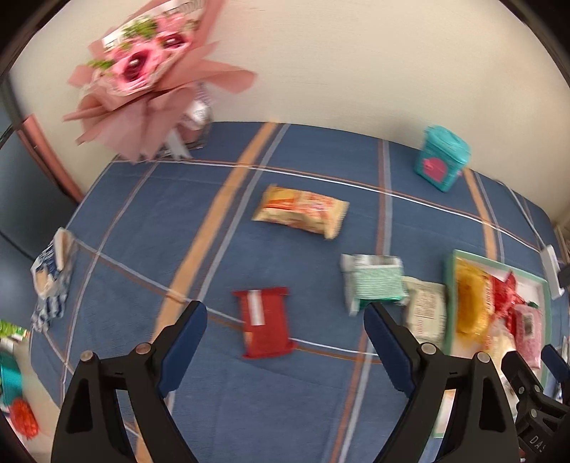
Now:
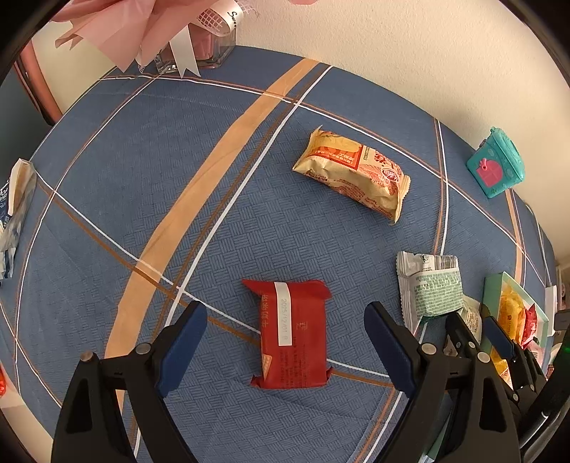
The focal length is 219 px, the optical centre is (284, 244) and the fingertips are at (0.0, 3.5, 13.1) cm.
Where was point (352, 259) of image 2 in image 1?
[307, 269]
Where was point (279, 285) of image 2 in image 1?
[253, 291]
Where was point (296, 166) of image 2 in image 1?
[257, 217]
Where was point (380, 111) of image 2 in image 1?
[325, 153]
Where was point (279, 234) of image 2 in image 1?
[255, 262]
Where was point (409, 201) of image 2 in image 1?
[348, 218]
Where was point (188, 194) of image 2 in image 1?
[195, 246]
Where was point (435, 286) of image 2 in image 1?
[371, 277]
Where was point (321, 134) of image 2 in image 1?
[273, 190]
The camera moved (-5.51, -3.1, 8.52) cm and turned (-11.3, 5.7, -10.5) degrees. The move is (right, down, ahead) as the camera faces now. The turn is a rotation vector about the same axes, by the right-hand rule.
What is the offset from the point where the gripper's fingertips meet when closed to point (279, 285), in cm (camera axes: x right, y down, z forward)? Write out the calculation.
Same point in image 1: (253, 291)
Lens distortion: small
Corrected for the turn = (253, 291) rotated by (11.3, -5.7, 10.5) degrees = (227, 239)
Parallax in x = 227 - 279 = -52 px
Pixels from centre = 227 - 284 = -57 px
Depth = (focal length * move right - pixels from centre * move ahead) / parallax = (219 * (-5.51) - (-57) * 8.52) / (-52) = (-1206.69 - (-485.64)) / (-52) = -721.05 / (-52) = 13.9 cm
Right of the camera = (x - centre x) * depth / focal length = (279 - 284) * 13.9 / 219 = -0.3 cm
Down from the camera = (y - centre y) * depth / focal length = (285 - 244) * 13.9 / 219 = 2.6 cm
From the fingertips = (right, down, depth) - fingertips = (-0.3, 2.6, 13.9) - (0.0, 3.5, 13.1) = (-0.3, -0.9, 0.8) cm
Would closing now pinch that exact spot? maybe
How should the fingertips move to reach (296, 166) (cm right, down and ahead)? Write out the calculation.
Same point in image 1: (257, 217)
Lens distortion: small
Corrected for the turn = (257, 217) rotated by (11.3, -5.7, 10.5) degrees = (243, 164)
Parallax in x = 243 - 296 = -53 px
Pixels from centre = 243 - 284 = -41 px
Depth = (focal length * move right - pixels from centre * move ahead) / parallax = (219 * (-5.51) - (-41) * 8.52) / (-53) = (-1206.69 - (-349.32)) / (-53) = -857.37 / (-53) = 16.2 cm
Right of the camera ~ 1.0 cm
Down from the camera ~ -6.1 cm
From the fingertips = (right, down, depth) - fingertips = (1.0, -6.1, 16.2) - (0.0, 3.5, 13.1) = (1.0, -9.6, 3.1) cm
Would closing now pinch that exact spot? no
